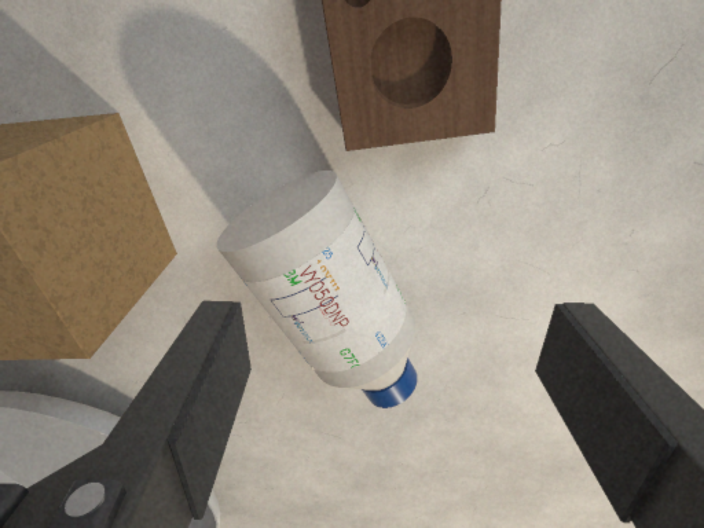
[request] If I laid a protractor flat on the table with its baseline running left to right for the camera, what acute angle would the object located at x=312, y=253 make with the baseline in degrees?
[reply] 63°.
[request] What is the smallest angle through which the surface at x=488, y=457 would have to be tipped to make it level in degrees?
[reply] 0°.
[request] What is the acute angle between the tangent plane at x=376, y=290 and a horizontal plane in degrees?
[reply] 61°.
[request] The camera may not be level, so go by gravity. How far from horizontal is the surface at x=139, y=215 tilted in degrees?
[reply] 90°.
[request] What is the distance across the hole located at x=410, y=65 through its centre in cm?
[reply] 2.8 cm.
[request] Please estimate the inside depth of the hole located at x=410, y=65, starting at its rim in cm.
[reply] 0.7 cm.
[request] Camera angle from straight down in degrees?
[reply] 34°.
